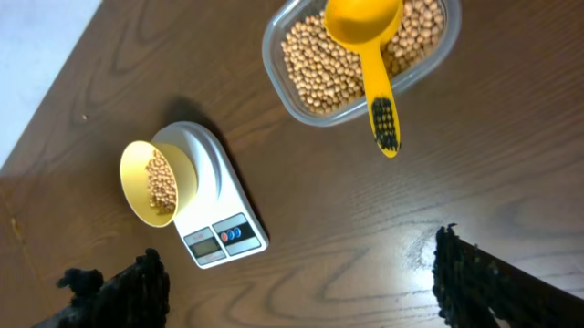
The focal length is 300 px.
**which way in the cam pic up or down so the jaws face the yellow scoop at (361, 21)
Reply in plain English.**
Looks like up.

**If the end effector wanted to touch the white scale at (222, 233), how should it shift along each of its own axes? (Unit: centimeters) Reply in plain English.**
The hand-frame displacement from the fingertips to the white scale at (222, 233) is 10.0 centimeters to the left, 20.4 centimeters down and 27.8 centimeters forward.

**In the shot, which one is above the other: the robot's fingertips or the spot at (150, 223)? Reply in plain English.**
In the shot, the spot at (150, 223) is above the robot's fingertips.

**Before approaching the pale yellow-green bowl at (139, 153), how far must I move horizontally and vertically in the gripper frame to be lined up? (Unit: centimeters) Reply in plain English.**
You'd move 21.3 centimeters to the left and 9.0 centimeters down.

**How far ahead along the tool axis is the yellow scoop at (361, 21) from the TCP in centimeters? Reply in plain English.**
Around 21.6 centimeters forward.

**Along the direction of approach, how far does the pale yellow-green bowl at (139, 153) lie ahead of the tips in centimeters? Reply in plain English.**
Looks like 30.9 centimeters.

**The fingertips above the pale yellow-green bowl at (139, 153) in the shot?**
No.

